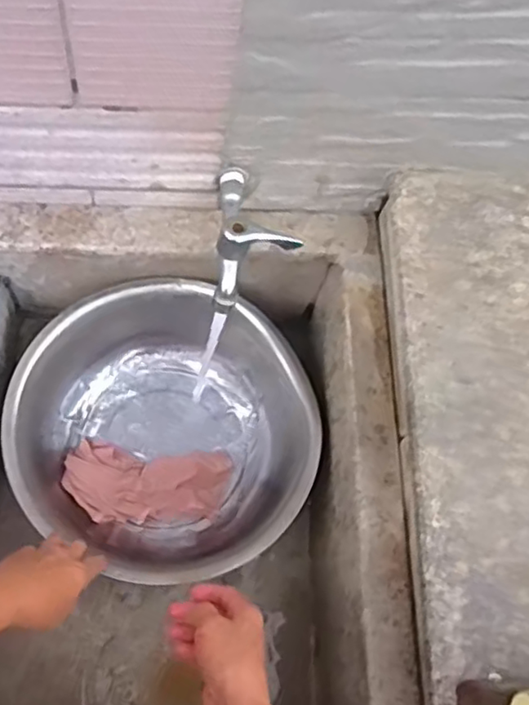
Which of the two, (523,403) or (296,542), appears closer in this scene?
(523,403)

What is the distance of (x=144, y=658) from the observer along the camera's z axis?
2.125 ft

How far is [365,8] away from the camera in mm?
475

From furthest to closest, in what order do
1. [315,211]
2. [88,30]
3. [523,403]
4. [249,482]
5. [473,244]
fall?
1. [249,482]
2. [315,211]
3. [473,244]
4. [523,403]
5. [88,30]

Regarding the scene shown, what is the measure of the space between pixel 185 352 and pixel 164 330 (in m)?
0.042

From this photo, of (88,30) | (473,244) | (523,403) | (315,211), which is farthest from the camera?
(315,211)

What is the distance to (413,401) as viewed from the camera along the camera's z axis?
0.536 m

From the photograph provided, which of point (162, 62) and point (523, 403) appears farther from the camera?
point (523, 403)

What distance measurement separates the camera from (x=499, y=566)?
490 mm

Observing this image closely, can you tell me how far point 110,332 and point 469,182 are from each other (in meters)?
0.392

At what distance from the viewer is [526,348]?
0.569 metres

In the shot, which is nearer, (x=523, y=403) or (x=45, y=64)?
(x=45, y=64)

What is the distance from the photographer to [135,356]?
2.559 feet

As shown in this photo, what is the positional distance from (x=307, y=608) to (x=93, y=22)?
0.595 meters

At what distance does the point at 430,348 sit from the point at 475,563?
17.8cm

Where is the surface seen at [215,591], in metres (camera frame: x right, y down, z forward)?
(-0.041, 0.202, 0.503)

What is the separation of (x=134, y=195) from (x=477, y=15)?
31.3 centimetres

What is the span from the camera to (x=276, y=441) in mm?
711

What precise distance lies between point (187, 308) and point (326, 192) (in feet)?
0.675

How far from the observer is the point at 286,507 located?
0.643 metres

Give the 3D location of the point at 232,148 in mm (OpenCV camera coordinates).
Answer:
(-33, -177, 584)

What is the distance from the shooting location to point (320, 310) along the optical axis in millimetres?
777

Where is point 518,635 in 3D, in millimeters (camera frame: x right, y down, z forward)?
(183, 210, 470)
